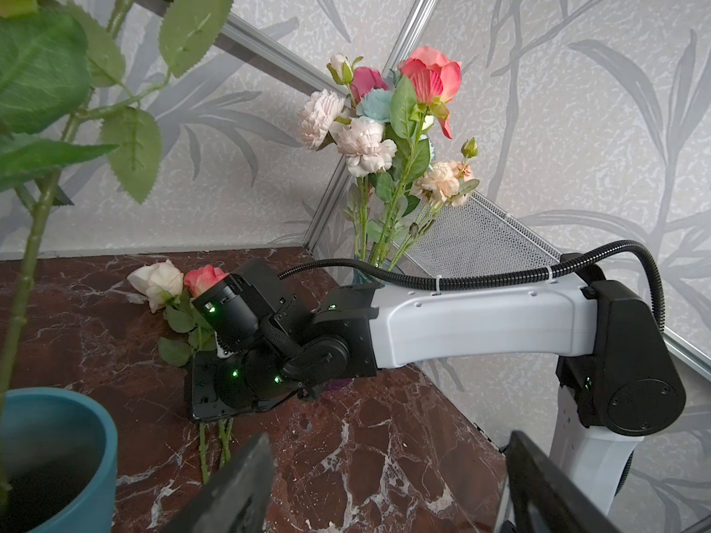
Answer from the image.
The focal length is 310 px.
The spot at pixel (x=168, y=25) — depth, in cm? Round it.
18 cm
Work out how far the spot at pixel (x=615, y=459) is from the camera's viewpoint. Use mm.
273 mm
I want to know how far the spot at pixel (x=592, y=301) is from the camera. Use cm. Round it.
22 cm
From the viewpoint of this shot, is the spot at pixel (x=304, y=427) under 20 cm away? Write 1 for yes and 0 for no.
0
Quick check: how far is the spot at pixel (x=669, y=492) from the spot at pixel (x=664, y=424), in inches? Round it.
21 in
